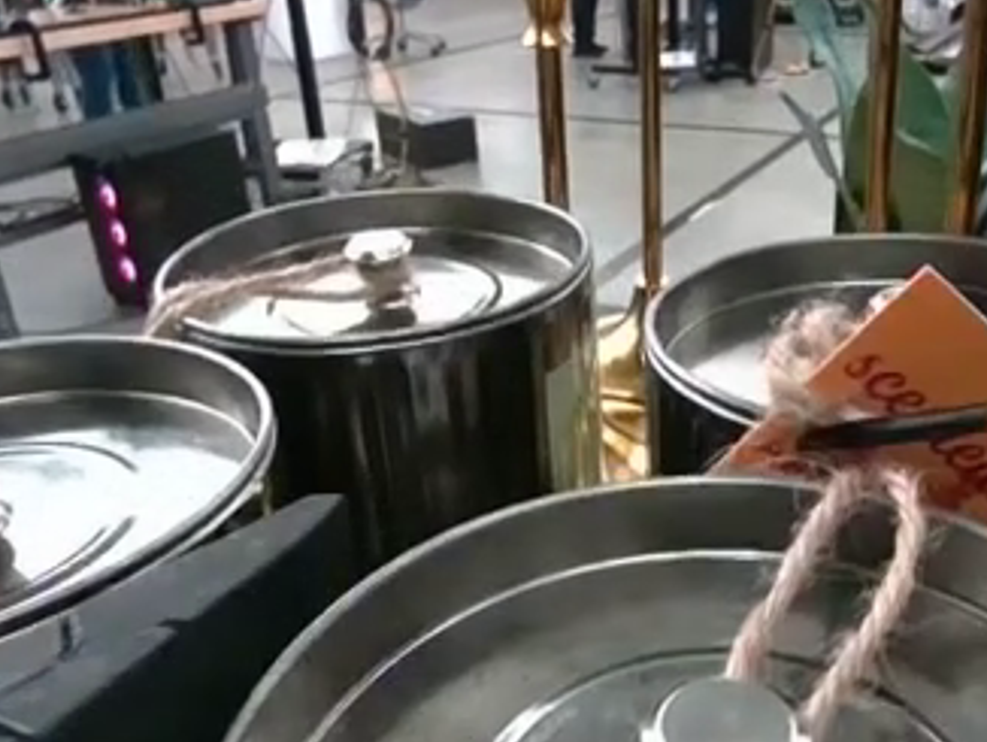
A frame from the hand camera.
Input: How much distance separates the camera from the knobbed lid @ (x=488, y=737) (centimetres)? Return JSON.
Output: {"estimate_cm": 9.1}
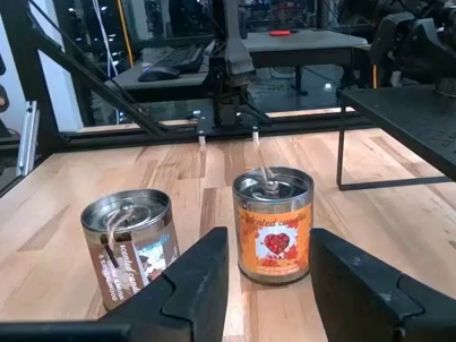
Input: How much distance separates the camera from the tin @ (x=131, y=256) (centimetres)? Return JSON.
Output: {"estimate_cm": 28.9}
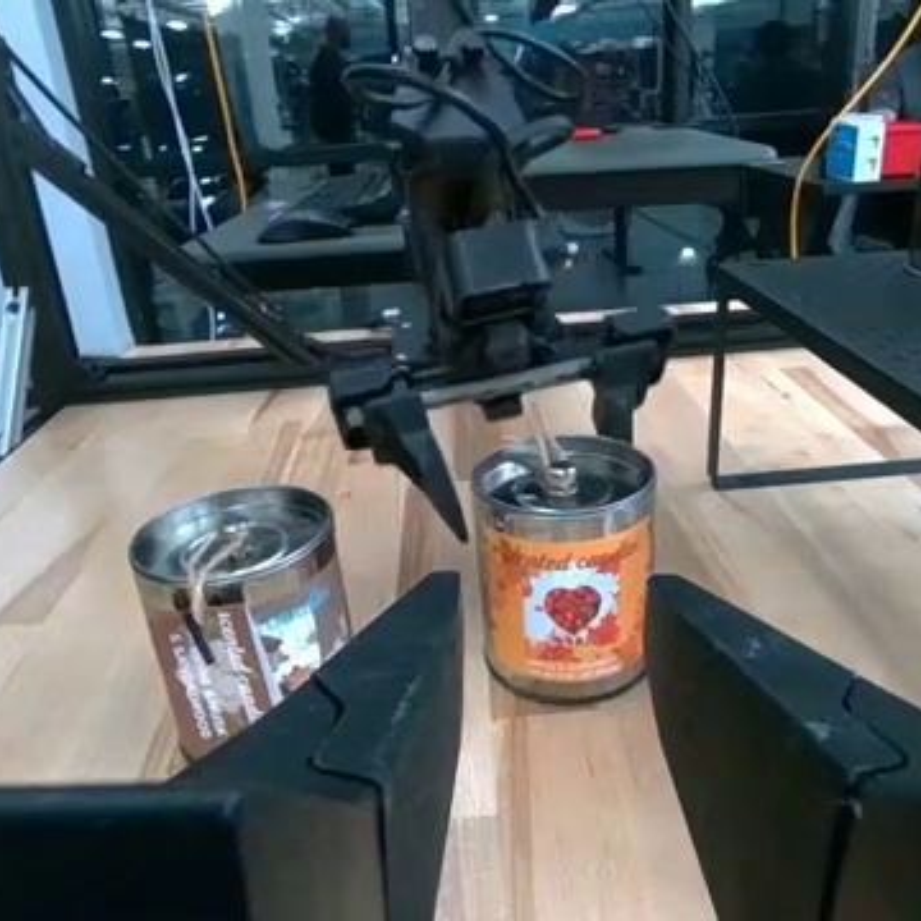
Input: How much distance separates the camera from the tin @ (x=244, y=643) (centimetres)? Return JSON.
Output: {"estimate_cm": 29.0}
